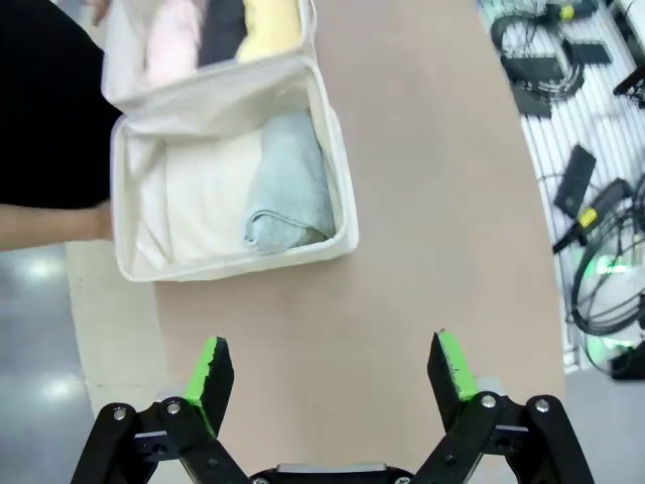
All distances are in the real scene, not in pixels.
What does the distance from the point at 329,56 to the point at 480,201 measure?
31.2 cm

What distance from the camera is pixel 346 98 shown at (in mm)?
504

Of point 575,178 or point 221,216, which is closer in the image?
point 221,216

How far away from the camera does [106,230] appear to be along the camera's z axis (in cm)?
57.2

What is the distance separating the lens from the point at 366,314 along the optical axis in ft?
1.583

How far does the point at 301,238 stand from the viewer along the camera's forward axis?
1.226 feet

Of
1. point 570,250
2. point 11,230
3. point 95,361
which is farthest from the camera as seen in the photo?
point 95,361

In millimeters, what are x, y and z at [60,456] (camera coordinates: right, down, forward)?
(-1477, 1191, 1438)

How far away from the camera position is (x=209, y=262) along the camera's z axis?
1.231ft

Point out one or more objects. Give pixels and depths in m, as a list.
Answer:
- pale green cone towel (289, 182): 0.352 m

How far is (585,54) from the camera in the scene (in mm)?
598

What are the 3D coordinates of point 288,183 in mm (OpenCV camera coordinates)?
(-31, -62, 350)

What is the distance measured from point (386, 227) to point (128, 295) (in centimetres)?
134.6

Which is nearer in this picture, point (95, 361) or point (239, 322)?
point (239, 322)

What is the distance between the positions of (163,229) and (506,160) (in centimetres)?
51.0

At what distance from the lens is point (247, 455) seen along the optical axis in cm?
47.9

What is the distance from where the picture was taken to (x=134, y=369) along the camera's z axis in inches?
55.37

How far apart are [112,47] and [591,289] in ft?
2.947
